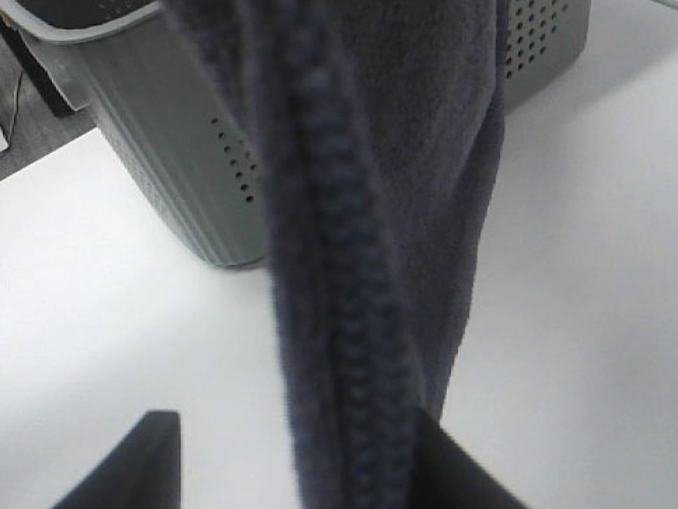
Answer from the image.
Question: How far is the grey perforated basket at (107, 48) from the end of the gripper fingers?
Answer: 10.4 in

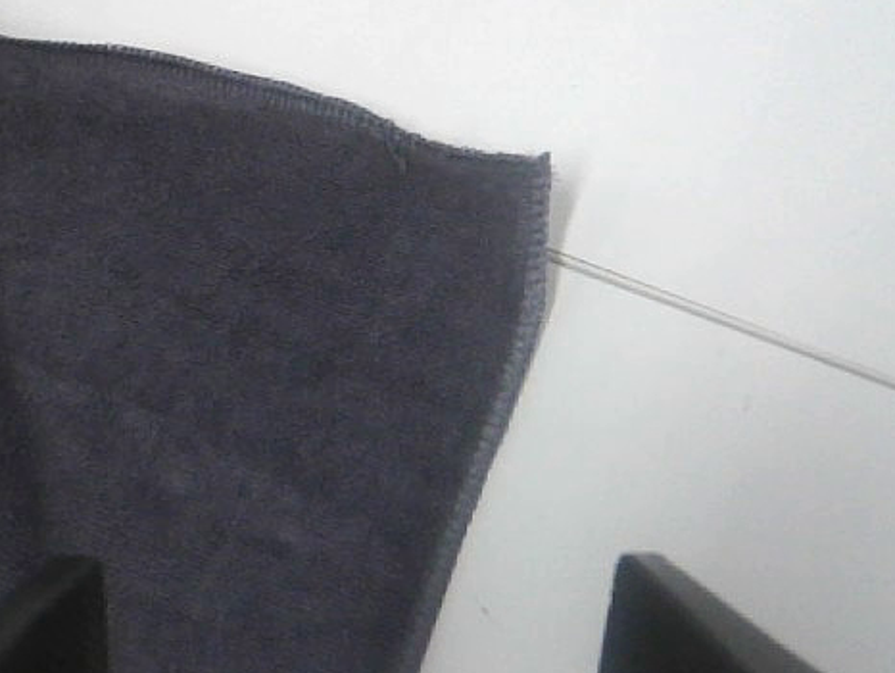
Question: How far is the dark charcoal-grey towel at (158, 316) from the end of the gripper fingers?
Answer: 5.7 in

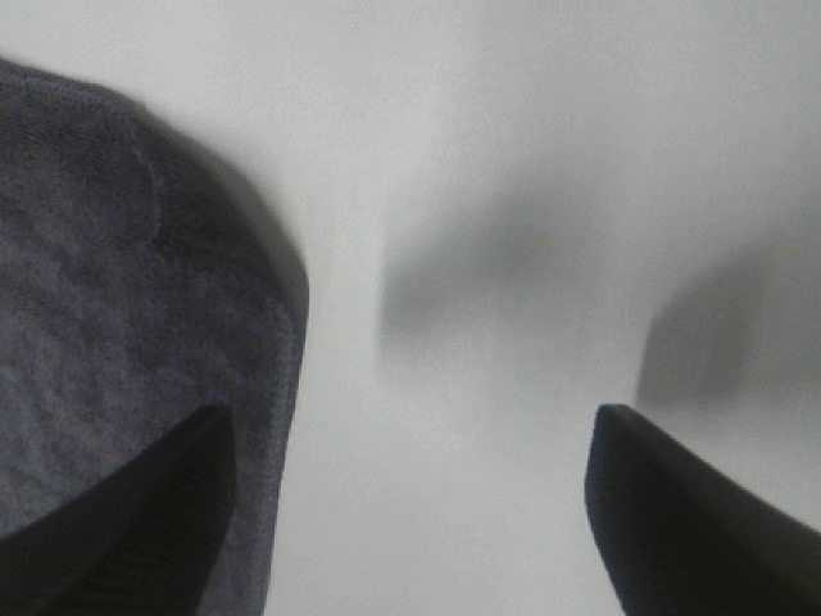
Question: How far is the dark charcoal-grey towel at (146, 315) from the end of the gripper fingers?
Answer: 4.1 in

